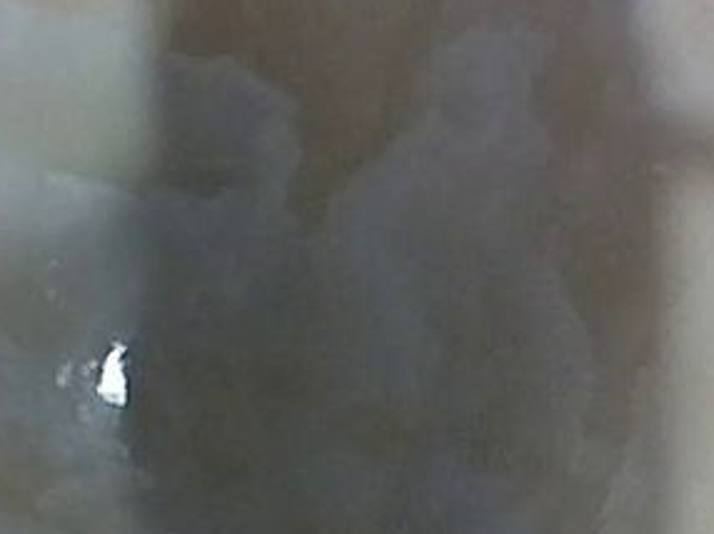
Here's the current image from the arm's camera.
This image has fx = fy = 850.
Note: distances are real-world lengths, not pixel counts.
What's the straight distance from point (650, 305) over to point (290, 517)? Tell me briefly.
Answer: Estimated: 1.4 in.
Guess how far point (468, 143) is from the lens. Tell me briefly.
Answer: Its depth is about 2.5 in.
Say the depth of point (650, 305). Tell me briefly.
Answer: That's 2.6 in.
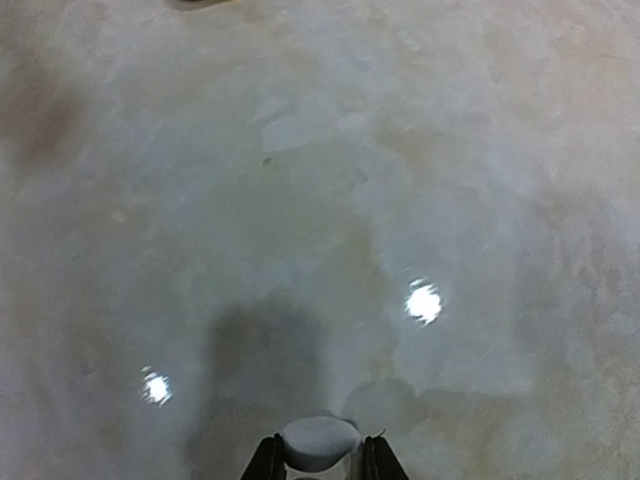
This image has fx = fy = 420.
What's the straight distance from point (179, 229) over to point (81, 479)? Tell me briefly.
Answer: Estimated: 4.1 in.
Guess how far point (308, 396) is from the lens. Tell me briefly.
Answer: Its depth is about 5.0 in.
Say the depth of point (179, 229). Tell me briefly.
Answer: That's 5.6 in.
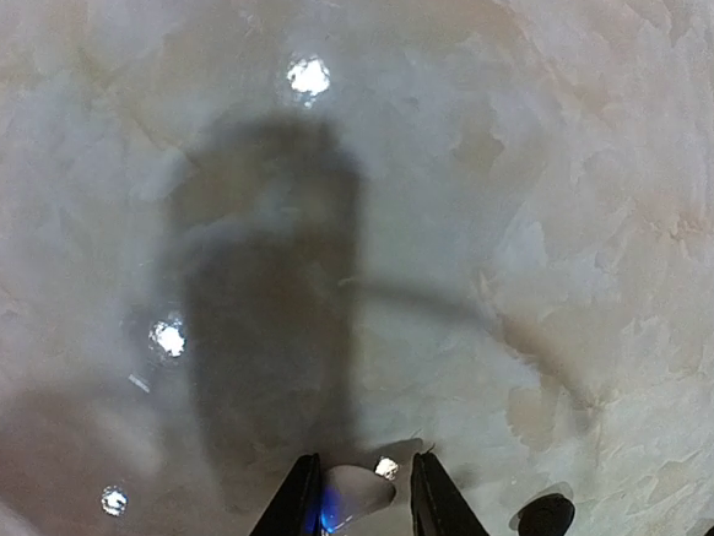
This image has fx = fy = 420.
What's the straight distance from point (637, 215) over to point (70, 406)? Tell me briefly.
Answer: Estimated: 5.9 in.
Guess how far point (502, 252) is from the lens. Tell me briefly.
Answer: Its depth is about 3.5 in.
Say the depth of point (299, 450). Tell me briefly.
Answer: That's 3.7 in.
